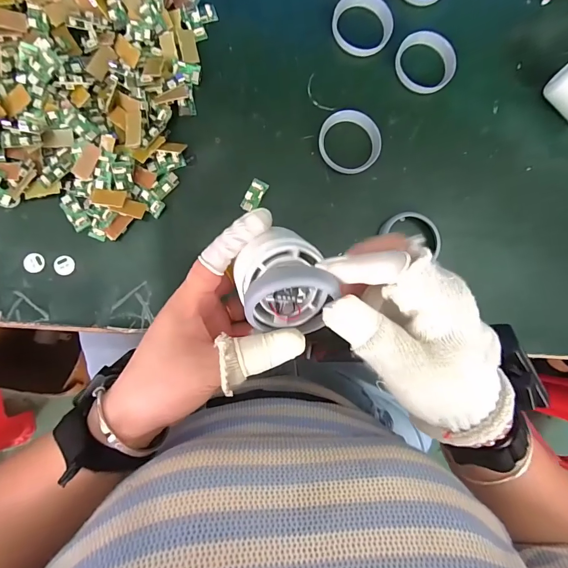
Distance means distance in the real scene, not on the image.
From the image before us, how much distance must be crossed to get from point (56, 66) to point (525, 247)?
47.2 cm

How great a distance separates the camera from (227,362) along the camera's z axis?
21.4cm

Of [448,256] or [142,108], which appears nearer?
[142,108]

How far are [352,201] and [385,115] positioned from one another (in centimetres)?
9.7

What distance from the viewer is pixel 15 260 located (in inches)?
12.83

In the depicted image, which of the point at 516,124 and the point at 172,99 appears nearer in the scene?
the point at 172,99

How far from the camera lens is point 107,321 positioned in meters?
0.324

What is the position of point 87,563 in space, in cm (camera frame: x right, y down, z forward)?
(-10.2, 14.5, 19.1)

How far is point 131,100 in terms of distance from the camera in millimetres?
327

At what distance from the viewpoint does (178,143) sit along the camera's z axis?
0.334 metres

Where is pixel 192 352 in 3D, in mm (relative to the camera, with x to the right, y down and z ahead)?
(-56, 42, 226)

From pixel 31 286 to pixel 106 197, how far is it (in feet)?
0.334

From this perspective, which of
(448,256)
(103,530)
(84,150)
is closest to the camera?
(103,530)

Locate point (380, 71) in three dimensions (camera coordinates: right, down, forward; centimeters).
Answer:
(9.7, -21.5, 37.4)

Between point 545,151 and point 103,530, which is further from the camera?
point 545,151

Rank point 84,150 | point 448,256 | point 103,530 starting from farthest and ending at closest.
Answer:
point 448,256 → point 84,150 → point 103,530

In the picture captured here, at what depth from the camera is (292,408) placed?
337mm

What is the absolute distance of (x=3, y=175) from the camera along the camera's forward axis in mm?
319

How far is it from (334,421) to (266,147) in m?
0.263

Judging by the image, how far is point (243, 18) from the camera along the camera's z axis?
36.0 centimetres

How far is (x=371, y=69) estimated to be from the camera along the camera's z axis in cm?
37.3

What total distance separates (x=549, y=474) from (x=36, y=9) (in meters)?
0.574

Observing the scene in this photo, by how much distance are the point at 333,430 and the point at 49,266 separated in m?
0.289
